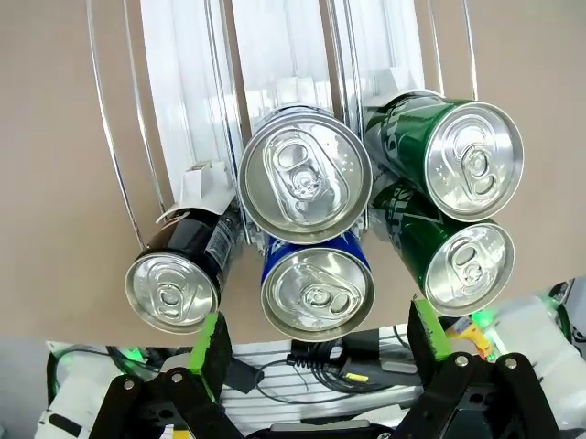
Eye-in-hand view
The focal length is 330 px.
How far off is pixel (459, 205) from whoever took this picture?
roughly 5.0 in
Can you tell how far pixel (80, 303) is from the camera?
roughly 12.5 in
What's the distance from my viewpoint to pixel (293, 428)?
roughly 3.1 in
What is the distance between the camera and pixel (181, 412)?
roughly 3.3 in
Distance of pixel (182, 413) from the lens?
roughly 3.2 in
